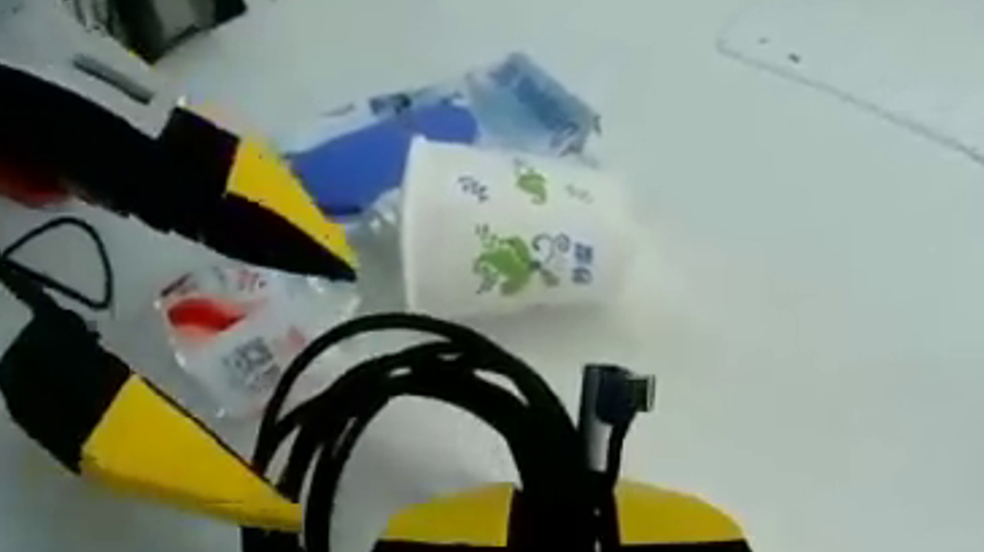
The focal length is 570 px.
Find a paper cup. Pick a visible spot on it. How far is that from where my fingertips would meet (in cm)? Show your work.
Where the fingertips would meet: at (596, 458), depth: about 12.8 cm
Paper cup: at (513, 232), depth: about 19.9 cm
Forward = object depth - fingertip depth = 19.9 - 12.8 = 7.1 cm
Right of the fingertips: about -2.4 cm
Down from the fingertips: about -5.3 cm
Distance = sqrt(forward^2 + right^2 + down^2) = sqrt(7.1^2 + (-2.4)^2 + (-5.3)^2) = 9.2 cm
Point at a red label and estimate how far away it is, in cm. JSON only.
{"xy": [214, 321], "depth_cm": 17.2}
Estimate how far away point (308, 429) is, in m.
0.147
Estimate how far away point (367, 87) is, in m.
0.385
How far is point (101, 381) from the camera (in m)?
0.084
